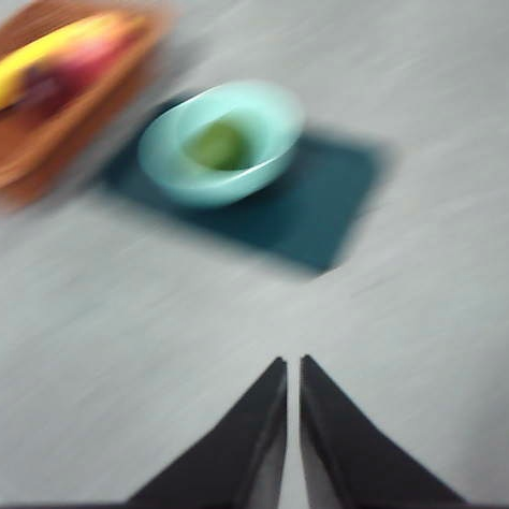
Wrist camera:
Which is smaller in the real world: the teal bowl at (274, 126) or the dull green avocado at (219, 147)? the dull green avocado
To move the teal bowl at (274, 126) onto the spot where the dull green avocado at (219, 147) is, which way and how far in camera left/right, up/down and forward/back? left by 4.8 centimetres, down by 2.5 centimetres and back by 2.2 centimetres
